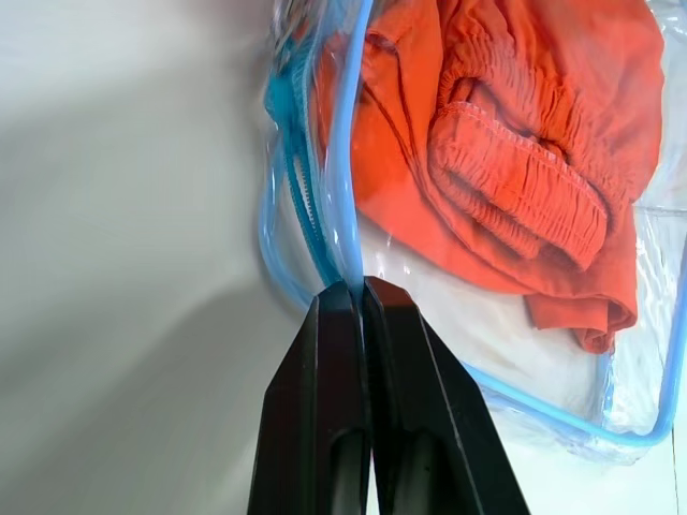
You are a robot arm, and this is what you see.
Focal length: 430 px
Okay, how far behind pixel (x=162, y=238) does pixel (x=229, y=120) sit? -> approx. 2.1 centimetres
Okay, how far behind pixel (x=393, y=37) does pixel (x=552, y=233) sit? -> approx. 3.1 centimetres
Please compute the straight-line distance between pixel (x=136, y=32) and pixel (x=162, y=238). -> approx. 6.8 centimetres
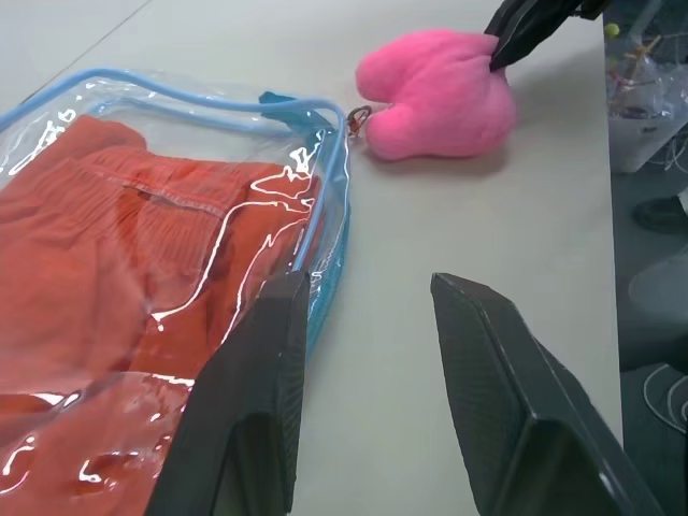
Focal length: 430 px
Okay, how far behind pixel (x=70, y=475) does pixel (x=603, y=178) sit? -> approx. 10.9 centimetres
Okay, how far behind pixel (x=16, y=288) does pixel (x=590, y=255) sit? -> approx. 4.0 centimetres
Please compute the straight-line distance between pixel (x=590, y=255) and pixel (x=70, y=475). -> approx. 25.6 centimetres
